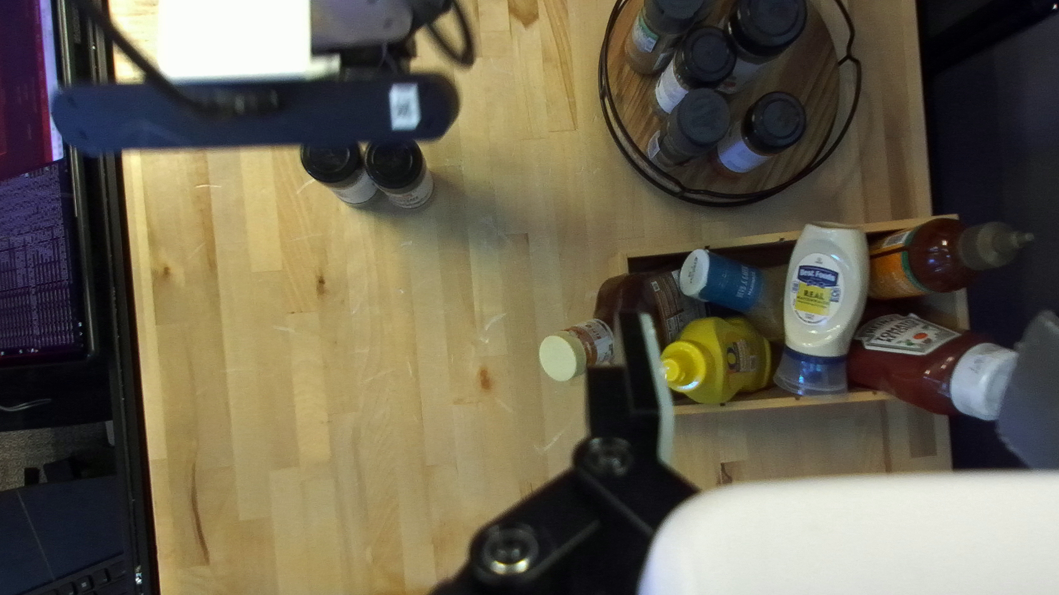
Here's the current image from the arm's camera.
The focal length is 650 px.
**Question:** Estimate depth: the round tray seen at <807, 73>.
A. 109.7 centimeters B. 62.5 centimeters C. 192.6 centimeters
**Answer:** B

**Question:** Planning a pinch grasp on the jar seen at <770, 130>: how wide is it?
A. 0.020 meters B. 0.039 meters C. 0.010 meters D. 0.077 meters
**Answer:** B

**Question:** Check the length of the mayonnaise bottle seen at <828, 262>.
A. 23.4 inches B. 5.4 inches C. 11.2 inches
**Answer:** B

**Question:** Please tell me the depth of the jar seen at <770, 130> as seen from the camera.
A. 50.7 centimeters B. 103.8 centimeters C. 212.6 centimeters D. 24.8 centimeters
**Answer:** A

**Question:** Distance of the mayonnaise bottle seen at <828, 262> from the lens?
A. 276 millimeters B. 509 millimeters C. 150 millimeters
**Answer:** B

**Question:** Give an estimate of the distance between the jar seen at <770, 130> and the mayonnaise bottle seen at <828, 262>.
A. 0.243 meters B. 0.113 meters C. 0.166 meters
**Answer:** B

